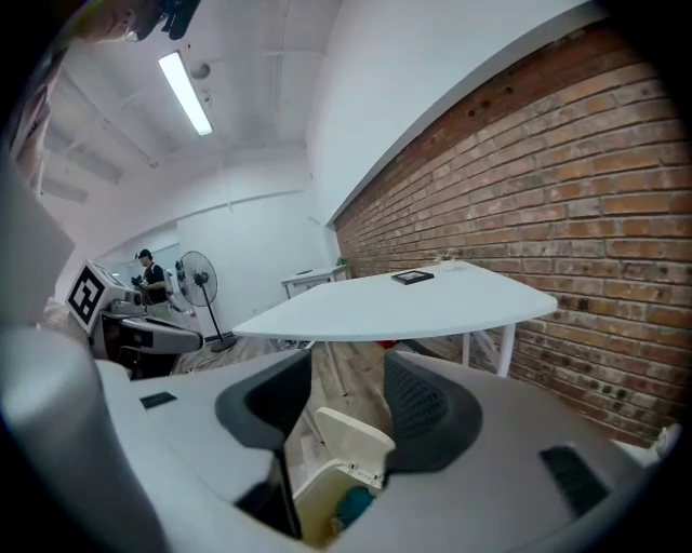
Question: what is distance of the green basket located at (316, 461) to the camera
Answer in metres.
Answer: not in view

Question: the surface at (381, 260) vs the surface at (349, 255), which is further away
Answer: surface at (349, 255)

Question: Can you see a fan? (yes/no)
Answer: yes

